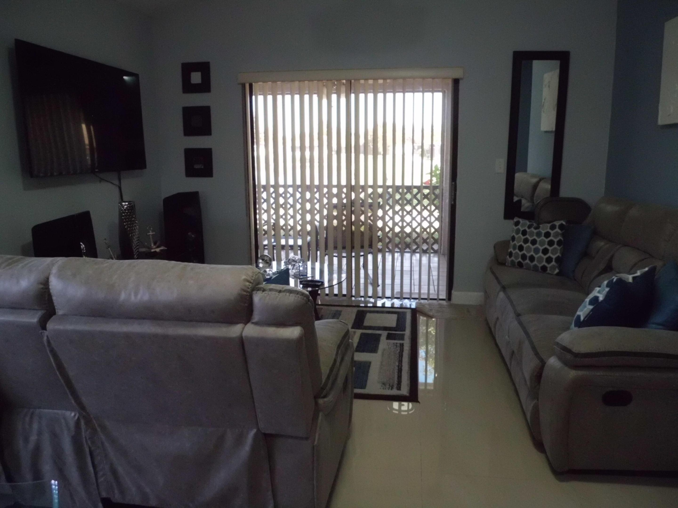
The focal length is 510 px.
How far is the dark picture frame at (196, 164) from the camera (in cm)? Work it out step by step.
Endpoints: (198, 147), (198, 177)
True size ≈ 26.2 cm
Apparent size = 177 − 147 = 30 px
Depth = focal length × true size / apparent size = 510 × 26.2 / 30 = 445.4 cm
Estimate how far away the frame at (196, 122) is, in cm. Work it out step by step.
Endpoints: (196, 106), (196, 136)
True size ≈ 26.1 cm
Apparent size = 136 − 106 = 30 px
Depth = focal length × true size / apparent size = 510 × 26.1 / 30 = 443.7 cm
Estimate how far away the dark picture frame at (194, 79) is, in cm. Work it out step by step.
Endpoints: (196, 62), (196, 93)
True size ≈ 26.8 cm
Apparent size = 93 − 62 = 31 px
Depth = focal length × true size / apparent size = 510 × 26.8 / 31 = 440.9 cm
